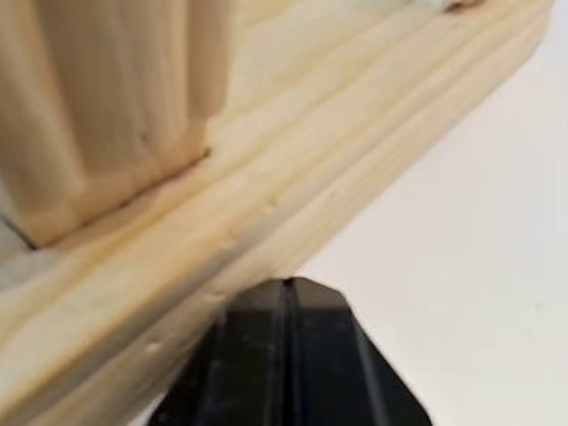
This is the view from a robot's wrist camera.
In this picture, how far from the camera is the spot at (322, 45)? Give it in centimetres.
It's about 14 cm away.

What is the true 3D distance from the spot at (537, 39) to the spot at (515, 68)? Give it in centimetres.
About 2 cm apart.

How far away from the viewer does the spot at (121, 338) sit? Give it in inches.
Close to 3 in.

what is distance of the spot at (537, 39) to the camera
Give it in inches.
I'd estimate 8 in.

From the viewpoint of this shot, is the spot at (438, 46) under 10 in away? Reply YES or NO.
YES

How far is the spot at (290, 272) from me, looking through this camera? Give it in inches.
Roughly 4 in from the viewpoint.

